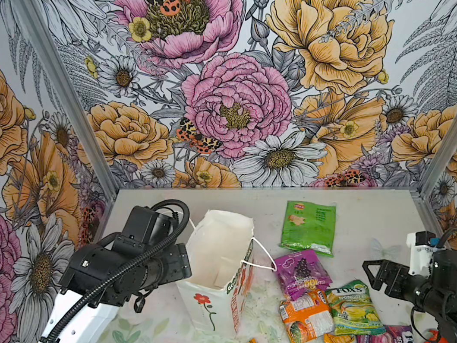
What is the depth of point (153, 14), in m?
0.816
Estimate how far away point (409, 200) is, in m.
1.228
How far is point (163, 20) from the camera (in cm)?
82.9
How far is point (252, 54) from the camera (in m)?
0.893
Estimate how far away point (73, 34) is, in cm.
84.4
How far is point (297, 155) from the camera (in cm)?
115.3
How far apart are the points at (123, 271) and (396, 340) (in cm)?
71.9
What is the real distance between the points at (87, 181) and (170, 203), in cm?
67.3
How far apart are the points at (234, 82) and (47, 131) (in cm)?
52.9
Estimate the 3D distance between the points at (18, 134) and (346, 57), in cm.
85.7
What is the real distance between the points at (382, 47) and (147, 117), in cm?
71.3
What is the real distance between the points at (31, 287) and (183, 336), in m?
0.398
